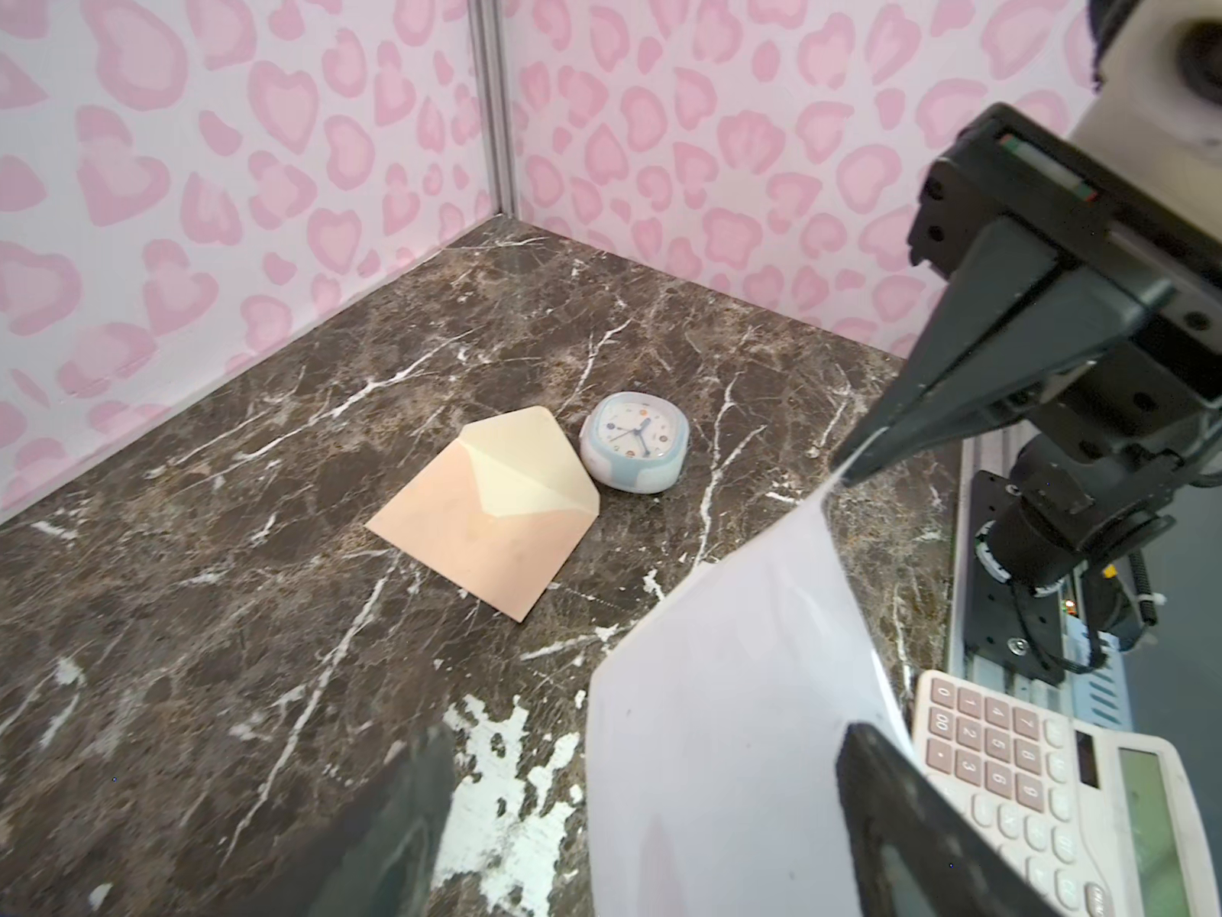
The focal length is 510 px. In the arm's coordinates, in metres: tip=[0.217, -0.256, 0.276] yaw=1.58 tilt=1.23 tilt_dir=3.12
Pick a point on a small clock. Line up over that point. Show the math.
Small clock: at (635, 431)
Spot straight below the gripper: (600, 906)
Error right in the picture ≈ 0.018 m
Error up in the picture ≈ 0.322 m
Picture right, in the arm's axes = (cos(yaw), sin(yaw)) = (cos(1.58), sin(1.58)) = (-0.009, 1.000)
Picture up, in the arm's axes = (-sin(yaw), cos(yaw)) = (-1.000, -0.009)
Move = error right · picture right + error up · picture up = 0.018 · (-0.009, 1.000) + 0.322 · (-1.000, -0.009) = (-0.322, 0.015) m
New position = tip + move = (0.217, -0.256) + (-0.322, 0.015) = (-0.105, -0.241) m
Distance to move = √((-0.322)² + 0.015²) = 0.322 m
Lined up to begin with (within 0.02 m)? 0.322 ≥ 0.02, so no
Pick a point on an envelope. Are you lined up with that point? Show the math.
Envelope: at (492, 517)
Spot straight below the gripper: (600, 906)
Error right in the picture ≈ -0.105 m
Error up in the picture ≈ 0.245 m
Picture right, in the arm's axes = (cos(yaw), sin(yaw)) = (cos(1.58), sin(1.58)) = (-0.009, 1.000)
Picture up, in the arm's axes = (-sin(yaw), cos(yaw)) = (-1.000, -0.009)
Move = error right · picture right + error up · picture up = -0.105 · (-0.009, 1.000) + 0.245 · (-1.000, -0.009) = (-0.244, -0.107) m
New position = tip + move = (0.217, -0.256) + (-0.244, -0.107) = (-0.027, -0.363) m
Distance to move = √((-0.244)² + (-0.107)²) = 0.266 m
Lined up (within 0.02 m)? 0.266 ≥ 0.02, so no
